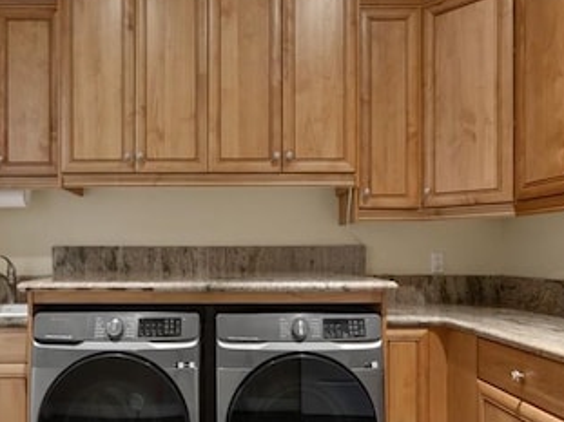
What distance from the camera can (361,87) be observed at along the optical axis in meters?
2.90

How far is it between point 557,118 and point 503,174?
1.34 feet

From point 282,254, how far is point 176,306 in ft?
3.22

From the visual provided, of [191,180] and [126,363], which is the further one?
[191,180]

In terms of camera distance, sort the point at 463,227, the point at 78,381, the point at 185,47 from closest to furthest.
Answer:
the point at 78,381 < the point at 185,47 < the point at 463,227

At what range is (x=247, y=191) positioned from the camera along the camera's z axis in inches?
122

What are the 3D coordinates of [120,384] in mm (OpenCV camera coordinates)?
(-606, 652, 2093)

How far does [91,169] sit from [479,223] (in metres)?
2.04

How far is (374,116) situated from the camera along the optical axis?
2912 millimetres

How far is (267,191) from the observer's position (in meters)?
3.11

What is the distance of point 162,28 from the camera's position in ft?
8.56

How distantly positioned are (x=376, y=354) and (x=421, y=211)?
0.93 m

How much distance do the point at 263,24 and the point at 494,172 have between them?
3.96 ft

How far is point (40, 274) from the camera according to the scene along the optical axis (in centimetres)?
299

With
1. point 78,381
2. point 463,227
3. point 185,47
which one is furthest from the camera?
point 463,227

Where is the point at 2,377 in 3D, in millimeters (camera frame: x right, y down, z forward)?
(-1157, 691, 2263)

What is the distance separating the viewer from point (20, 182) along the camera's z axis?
2.75 metres

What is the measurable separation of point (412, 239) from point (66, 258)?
6.07ft

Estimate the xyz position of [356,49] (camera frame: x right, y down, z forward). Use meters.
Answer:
(0.32, -0.72, 2.74)

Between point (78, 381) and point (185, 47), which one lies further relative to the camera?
point (185, 47)

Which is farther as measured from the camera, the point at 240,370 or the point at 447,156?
the point at 447,156

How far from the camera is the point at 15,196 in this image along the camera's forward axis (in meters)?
2.80

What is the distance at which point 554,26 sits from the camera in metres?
2.32
